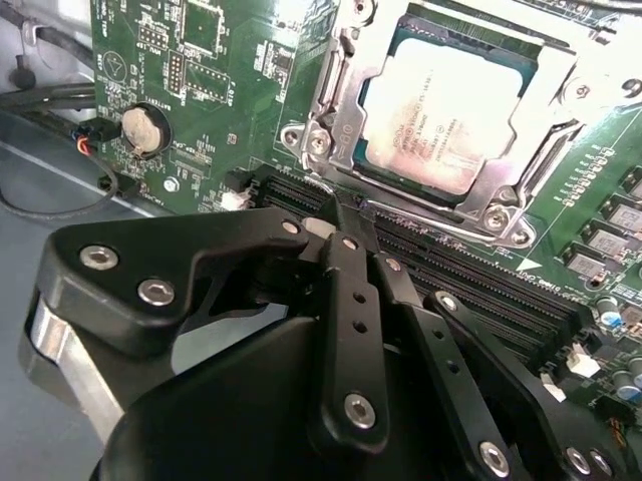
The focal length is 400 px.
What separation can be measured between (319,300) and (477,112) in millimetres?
78

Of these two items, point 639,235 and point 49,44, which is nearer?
point 639,235

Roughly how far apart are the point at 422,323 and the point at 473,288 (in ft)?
0.25

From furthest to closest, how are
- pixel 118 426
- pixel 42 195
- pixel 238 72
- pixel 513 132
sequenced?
pixel 42 195 > pixel 238 72 > pixel 513 132 > pixel 118 426

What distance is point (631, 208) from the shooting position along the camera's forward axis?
122 mm

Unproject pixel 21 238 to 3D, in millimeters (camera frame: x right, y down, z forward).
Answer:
(-125, 0, 165)

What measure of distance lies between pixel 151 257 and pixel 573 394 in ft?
0.61

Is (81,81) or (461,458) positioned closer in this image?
(461,458)

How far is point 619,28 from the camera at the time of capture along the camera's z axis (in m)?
0.11

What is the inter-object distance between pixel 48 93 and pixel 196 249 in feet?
0.57

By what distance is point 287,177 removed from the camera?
0.541 ft

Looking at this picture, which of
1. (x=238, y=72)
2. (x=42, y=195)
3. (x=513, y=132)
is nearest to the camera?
(x=513, y=132)

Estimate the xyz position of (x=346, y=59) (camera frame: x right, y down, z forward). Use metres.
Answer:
(0.009, -0.059, 0.130)

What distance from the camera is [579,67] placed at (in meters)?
0.11

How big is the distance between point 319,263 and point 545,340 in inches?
4.23

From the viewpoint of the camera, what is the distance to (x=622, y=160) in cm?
12.2

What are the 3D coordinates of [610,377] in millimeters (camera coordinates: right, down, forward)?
(120, 57, 162)

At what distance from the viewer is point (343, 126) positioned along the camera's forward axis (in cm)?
14.0

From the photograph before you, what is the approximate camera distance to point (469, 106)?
12.2 cm

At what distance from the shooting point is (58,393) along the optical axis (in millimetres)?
76

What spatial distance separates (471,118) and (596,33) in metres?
0.04

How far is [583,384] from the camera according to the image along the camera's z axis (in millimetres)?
168

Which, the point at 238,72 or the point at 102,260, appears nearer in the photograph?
the point at 102,260
